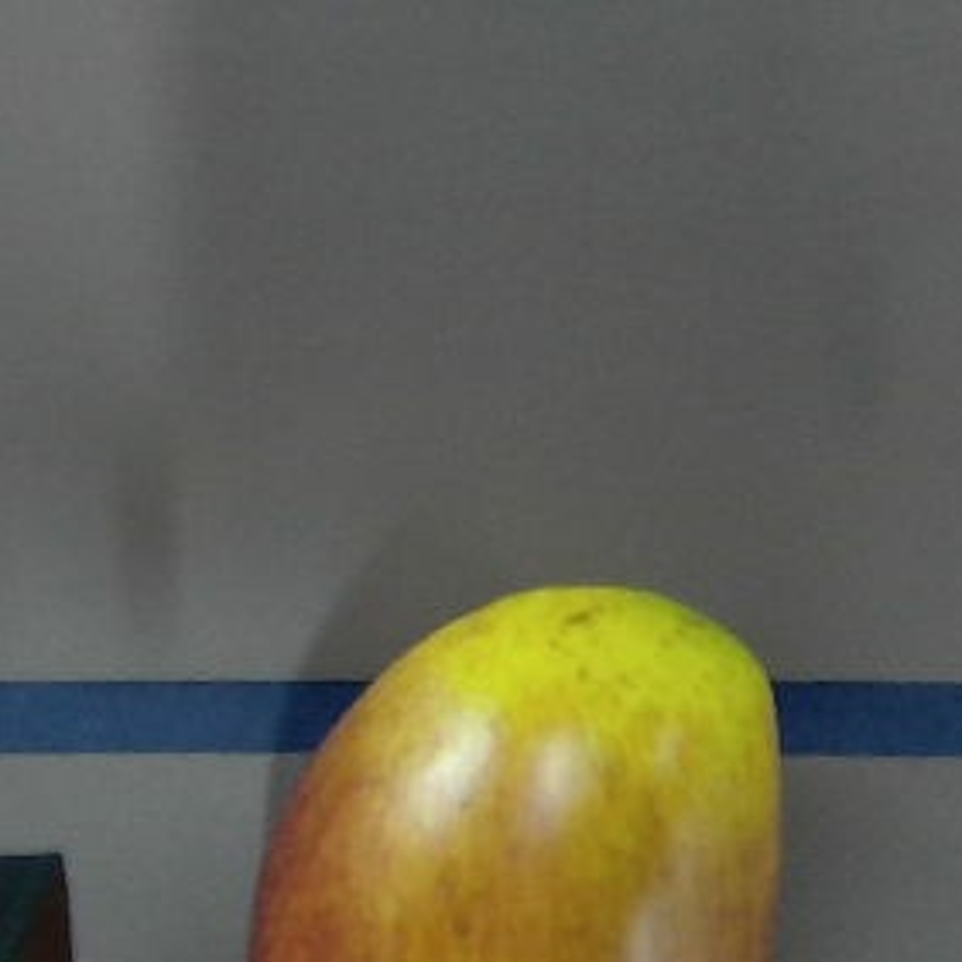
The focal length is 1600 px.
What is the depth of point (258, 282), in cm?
21.6
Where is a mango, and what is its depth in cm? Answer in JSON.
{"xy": [511, 929], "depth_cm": 17.5}
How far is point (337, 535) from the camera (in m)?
0.218
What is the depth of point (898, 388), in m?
0.214
